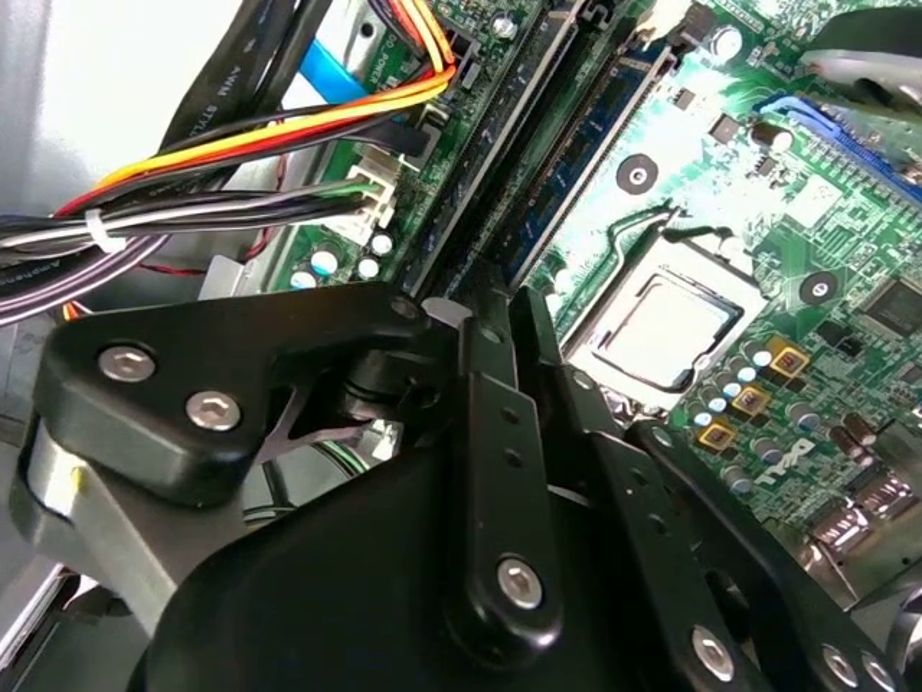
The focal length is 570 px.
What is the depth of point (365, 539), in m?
0.070
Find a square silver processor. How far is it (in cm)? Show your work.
Pixel: (670, 313)
Opposite edges: (614, 389), (714, 257)
Size in pixels = sqrt((714 - 614)^2 + (389 - 257)^2) = 166 px
Real size ≈ 5.4 cm
Depth = focal length * real size / size in pixels = 570 * 5.4 / 166 = 18.5 cm
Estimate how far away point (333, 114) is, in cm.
11.3
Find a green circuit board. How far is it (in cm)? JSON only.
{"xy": [808, 216], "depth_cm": 17.1}
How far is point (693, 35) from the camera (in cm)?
13.0
